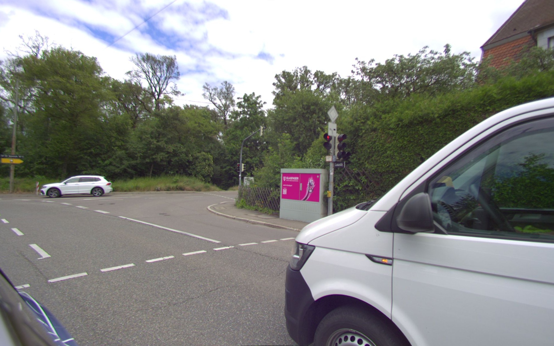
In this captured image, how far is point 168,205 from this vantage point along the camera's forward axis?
16898mm

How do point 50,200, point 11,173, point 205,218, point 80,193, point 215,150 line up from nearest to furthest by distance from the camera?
1. point 205,218
2. point 50,200
3. point 80,193
4. point 11,173
5. point 215,150

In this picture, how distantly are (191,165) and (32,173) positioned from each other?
49.9ft

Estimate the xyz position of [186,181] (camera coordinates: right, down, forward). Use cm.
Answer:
(-927, 102, 3110)

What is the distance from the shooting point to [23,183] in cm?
2525

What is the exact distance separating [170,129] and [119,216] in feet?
80.3

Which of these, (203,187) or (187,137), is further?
(187,137)

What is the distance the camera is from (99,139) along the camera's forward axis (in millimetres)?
30771

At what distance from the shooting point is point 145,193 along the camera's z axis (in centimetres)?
2772

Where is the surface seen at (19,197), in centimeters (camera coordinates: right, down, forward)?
(-1971, 196, 2239)

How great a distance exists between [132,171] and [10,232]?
25875 mm

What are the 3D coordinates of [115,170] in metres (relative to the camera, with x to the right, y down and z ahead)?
(-16.64, -0.16, 30.53)

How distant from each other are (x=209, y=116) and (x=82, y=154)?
52.9ft

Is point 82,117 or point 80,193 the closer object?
point 80,193

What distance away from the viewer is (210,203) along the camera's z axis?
64.1 ft

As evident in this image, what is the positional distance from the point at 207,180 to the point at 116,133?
11167 mm

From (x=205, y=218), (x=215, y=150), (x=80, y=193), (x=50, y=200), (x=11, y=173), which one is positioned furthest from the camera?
(x=215, y=150)

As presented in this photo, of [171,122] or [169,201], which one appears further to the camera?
[171,122]

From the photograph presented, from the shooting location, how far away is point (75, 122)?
29.3 metres

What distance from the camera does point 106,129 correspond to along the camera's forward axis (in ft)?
103

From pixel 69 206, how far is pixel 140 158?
16.7m

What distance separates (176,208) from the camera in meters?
15.7

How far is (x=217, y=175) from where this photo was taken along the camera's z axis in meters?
36.9
